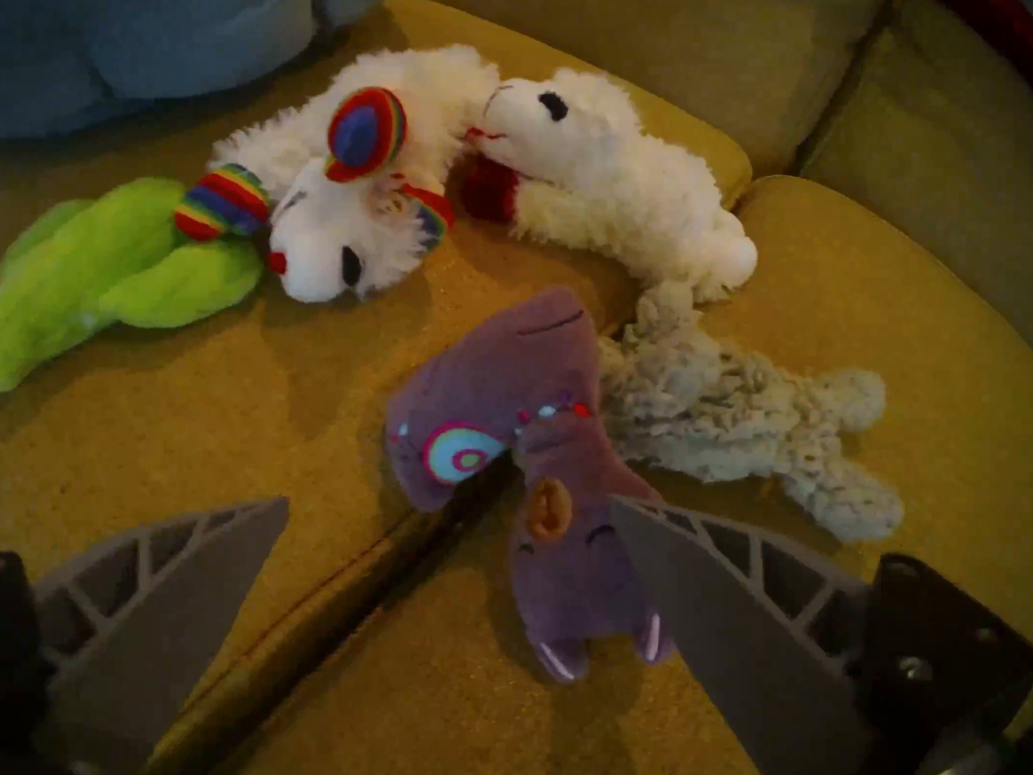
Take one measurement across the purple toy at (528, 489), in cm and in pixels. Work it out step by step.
Physical size ≈ 9.4 cm
Edges: (468, 333), (587, 642)
Apparent size = sqrt((587 - 468)^2 + (642 - 333)^2) = 331 px
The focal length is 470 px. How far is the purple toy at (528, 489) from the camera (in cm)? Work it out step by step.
Distance from the camera = focal length * physical size / apparent size = 470 * 9.4 / 331 = 13.3 cm
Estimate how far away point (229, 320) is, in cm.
18.1
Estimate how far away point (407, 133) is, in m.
0.154
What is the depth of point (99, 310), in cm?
15.0
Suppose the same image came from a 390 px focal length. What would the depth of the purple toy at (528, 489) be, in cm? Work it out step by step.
Distance from the camera = focal length * physical size / apparent size = 390 * 9.4 / 331 = 11.1 cm
